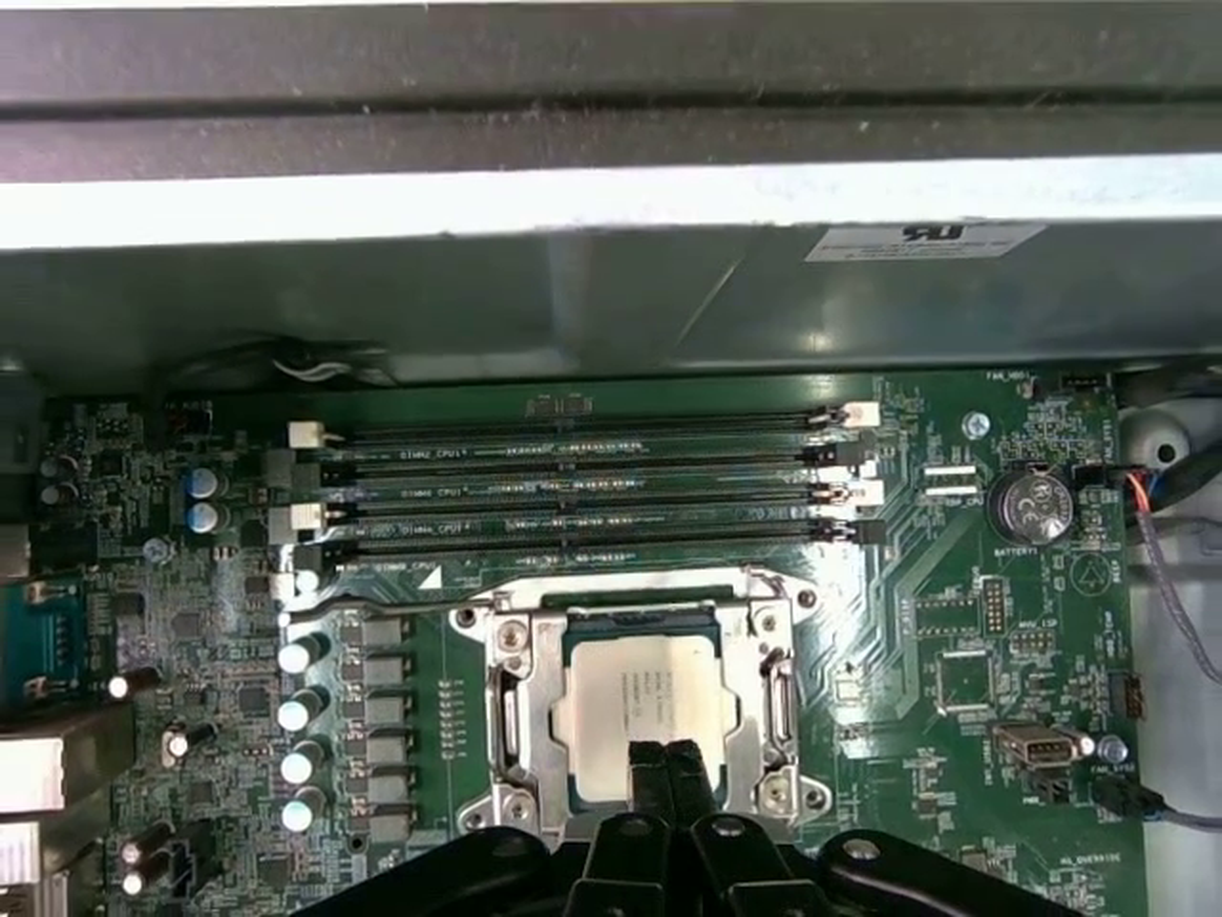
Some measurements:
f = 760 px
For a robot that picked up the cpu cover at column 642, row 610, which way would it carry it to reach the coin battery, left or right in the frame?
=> right
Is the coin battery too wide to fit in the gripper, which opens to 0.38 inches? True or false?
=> true
